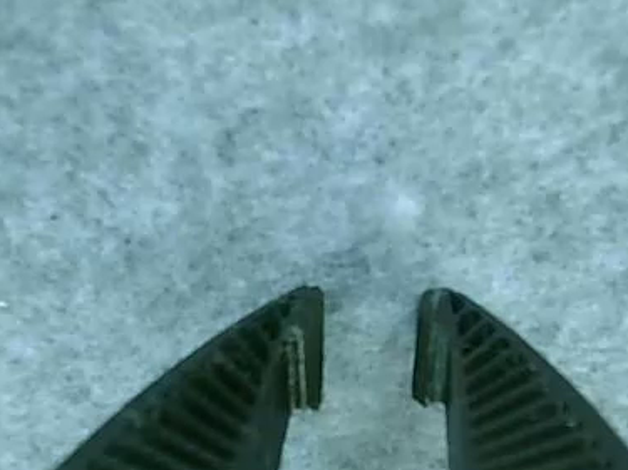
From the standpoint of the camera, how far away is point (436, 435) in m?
0.14

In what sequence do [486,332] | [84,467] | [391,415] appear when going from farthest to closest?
[391,415]
[486,332]
[84,467]

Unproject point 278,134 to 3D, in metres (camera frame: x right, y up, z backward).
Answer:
(-0.005, 0.015, -0.110)

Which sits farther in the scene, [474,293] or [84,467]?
[474,293]

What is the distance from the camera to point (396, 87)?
10.5 centimetres

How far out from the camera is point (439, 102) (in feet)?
0.34

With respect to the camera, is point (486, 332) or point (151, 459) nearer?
point (151, 459)

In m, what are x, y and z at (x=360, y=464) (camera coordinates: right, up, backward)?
(0.009, -0.041, -0.141)

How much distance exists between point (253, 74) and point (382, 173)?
2.4 centimetres

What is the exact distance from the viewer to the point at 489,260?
0.12 m

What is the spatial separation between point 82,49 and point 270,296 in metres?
0.05

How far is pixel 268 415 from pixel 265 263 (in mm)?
29

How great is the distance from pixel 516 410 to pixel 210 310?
5.3cm

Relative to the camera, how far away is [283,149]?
11.1cm

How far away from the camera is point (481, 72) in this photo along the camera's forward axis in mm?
102

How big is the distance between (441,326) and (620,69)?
45 mm

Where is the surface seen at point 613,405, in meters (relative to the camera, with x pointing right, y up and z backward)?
(0.051, -0.029, -0.129)

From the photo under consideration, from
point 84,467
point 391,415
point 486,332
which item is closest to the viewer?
point 84,467

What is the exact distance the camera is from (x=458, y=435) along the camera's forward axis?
9.4 centimetres

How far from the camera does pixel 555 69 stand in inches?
3.99

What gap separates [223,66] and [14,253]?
48mm

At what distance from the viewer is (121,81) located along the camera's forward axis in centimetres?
11.0
